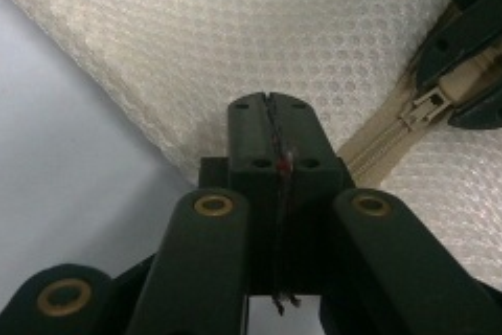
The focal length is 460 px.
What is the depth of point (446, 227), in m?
0.11
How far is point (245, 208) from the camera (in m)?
0.07
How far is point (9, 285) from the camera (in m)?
0.10
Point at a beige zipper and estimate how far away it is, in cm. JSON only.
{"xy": [411, 114], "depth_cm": 12.0}
